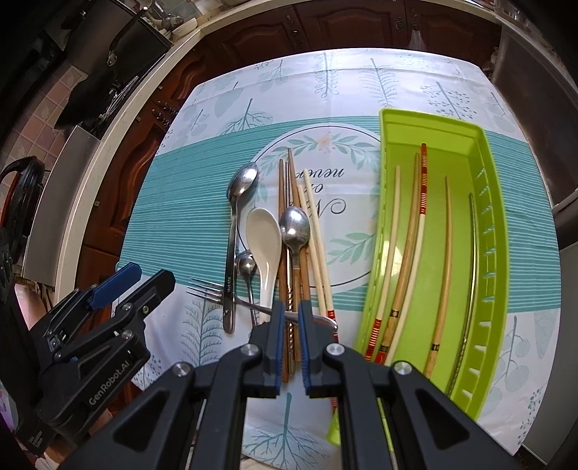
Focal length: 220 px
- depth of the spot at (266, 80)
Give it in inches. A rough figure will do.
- 13 inches
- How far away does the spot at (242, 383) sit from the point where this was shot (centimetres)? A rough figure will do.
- 7 centimetres
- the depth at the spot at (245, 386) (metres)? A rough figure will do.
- 0.07 metres
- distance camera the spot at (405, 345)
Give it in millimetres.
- 159 millimetres
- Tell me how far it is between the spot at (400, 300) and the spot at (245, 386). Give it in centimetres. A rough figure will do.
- 15 centimetres
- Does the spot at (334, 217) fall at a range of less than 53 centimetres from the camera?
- yes
